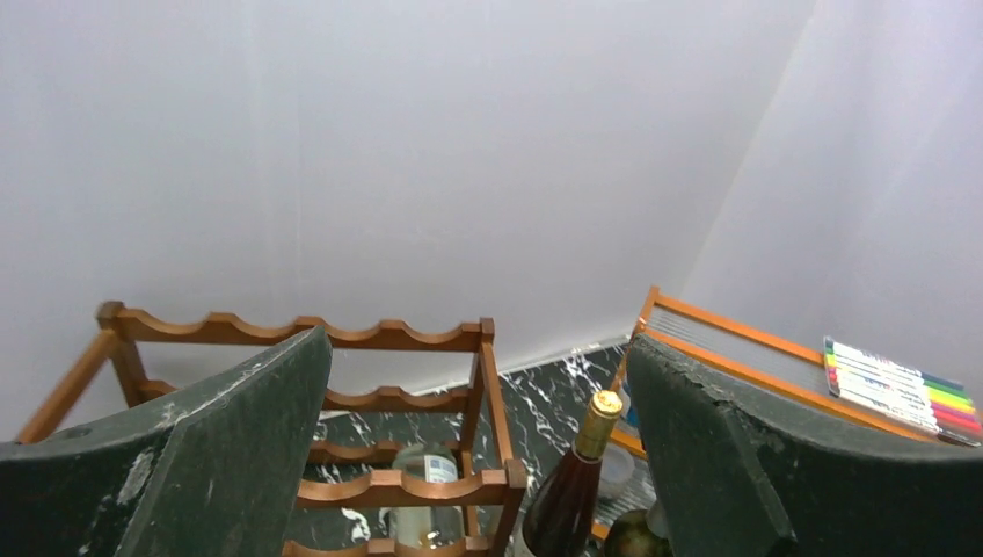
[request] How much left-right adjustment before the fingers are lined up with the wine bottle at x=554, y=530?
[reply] right 7.8 centimetres
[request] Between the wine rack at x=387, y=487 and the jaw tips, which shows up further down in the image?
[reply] the wine rack at x=387, y=487
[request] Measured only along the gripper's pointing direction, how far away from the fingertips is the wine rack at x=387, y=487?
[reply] 5.3 centimetres
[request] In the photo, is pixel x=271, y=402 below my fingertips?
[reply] yes
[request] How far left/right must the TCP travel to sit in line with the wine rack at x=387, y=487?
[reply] left 7.7 centimetres
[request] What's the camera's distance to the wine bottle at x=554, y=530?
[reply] 51.9 centimetres
